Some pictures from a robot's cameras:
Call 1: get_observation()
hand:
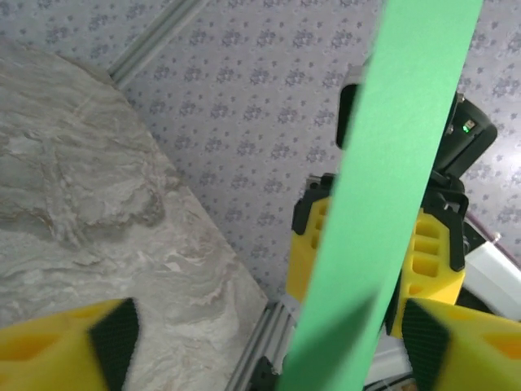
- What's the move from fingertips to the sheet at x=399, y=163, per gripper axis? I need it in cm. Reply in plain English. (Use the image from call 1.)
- I'd say 3.4 cm right, 4.3 cm up and 1.1 cm forward.
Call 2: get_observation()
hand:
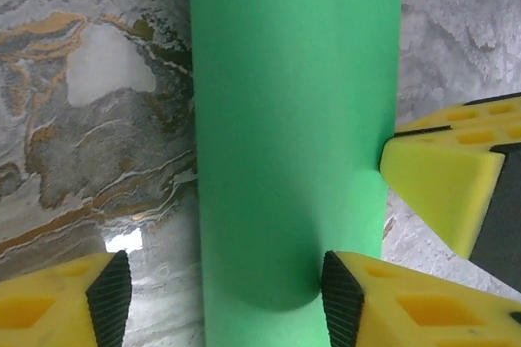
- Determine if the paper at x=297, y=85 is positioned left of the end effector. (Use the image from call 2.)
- No
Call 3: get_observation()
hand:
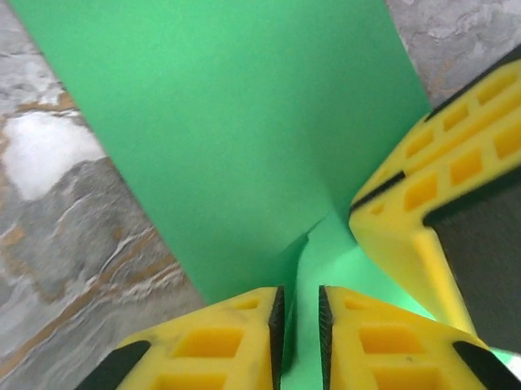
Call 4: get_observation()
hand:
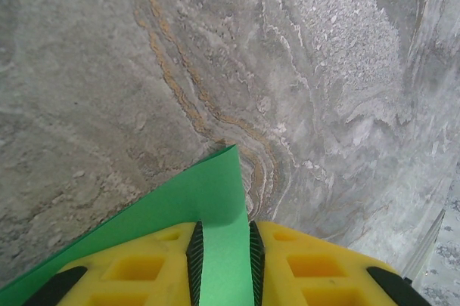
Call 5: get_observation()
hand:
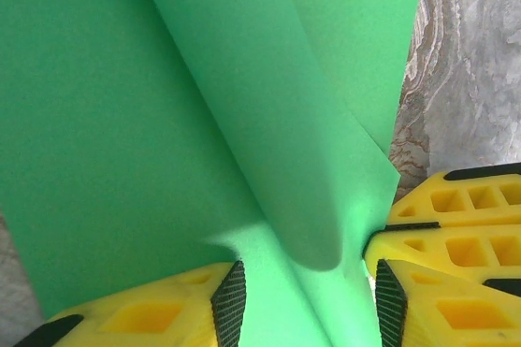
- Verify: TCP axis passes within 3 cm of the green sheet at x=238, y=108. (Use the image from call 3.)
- No
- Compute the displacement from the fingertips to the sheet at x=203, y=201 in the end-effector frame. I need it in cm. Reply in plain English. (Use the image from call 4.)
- The move is 0.7 cm left, 1.1 cm up and 0.3 cm forward.
